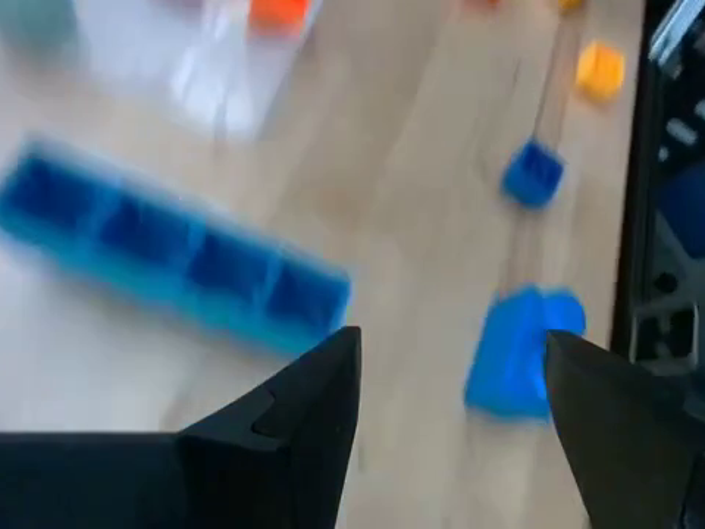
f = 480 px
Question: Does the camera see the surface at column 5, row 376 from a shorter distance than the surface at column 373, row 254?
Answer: Yep

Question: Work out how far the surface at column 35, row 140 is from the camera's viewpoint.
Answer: It's 9.4 in away.

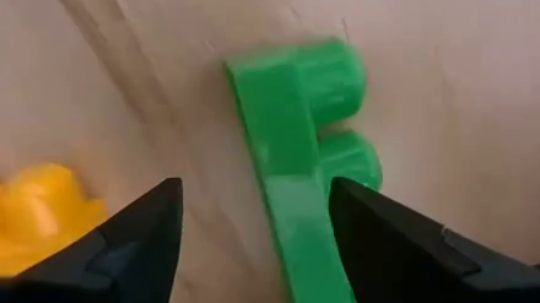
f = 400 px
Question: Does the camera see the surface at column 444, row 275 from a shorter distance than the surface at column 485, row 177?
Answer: Yep

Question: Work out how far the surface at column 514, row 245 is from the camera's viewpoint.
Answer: It's 7.0 in away.

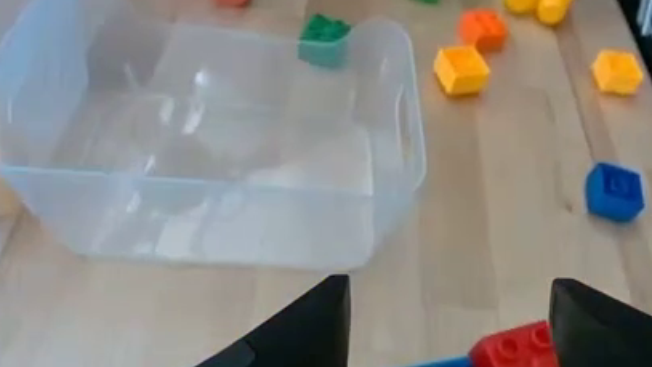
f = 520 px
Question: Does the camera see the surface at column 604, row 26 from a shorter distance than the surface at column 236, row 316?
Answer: Nope

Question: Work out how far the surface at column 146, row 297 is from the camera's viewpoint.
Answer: It's 11.0 in away.

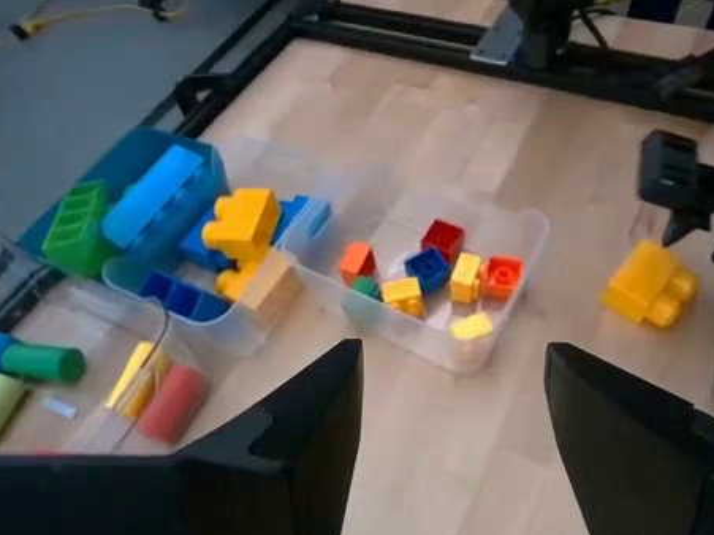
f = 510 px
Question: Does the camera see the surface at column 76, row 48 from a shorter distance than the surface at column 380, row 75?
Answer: Nope

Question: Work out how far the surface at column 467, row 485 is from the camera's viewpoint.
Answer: It's 15.0 in away.

